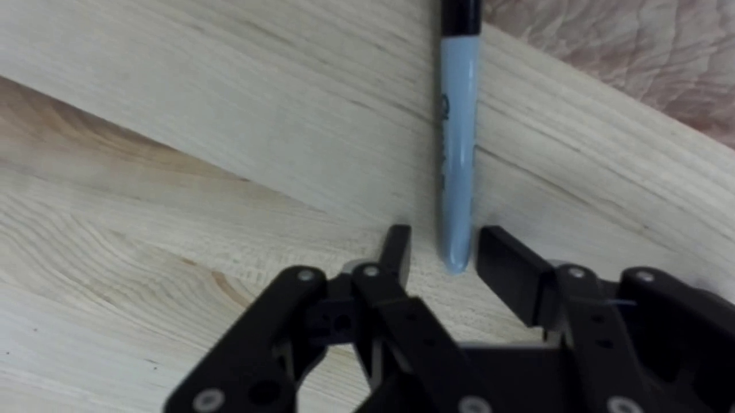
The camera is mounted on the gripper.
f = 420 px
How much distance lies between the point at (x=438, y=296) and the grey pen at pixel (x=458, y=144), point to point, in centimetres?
6.7cm

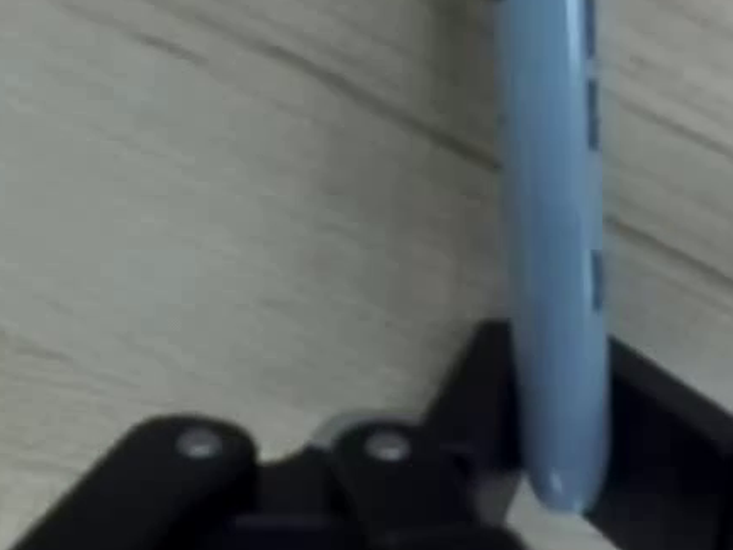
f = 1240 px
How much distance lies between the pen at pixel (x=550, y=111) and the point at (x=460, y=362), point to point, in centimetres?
3.3cm

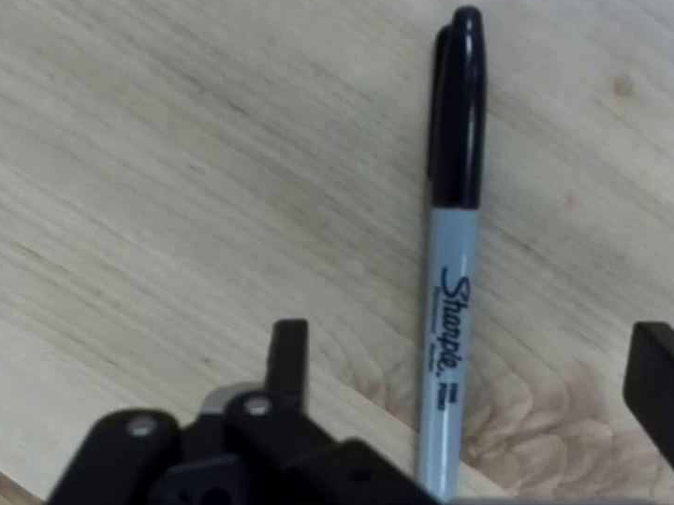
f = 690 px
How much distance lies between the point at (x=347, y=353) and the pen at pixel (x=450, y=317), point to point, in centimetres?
3.3cm

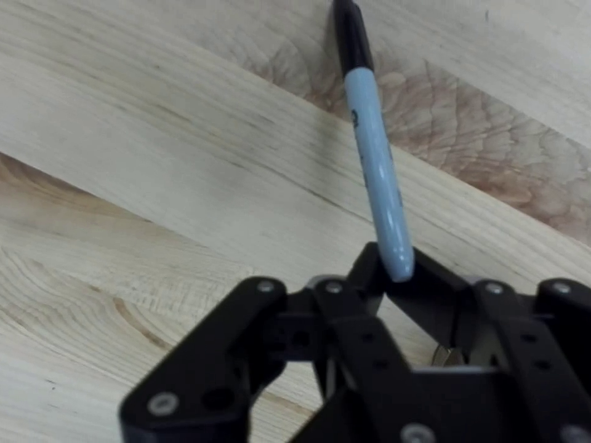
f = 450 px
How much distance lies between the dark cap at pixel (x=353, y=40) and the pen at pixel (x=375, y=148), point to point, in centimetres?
5.4cm

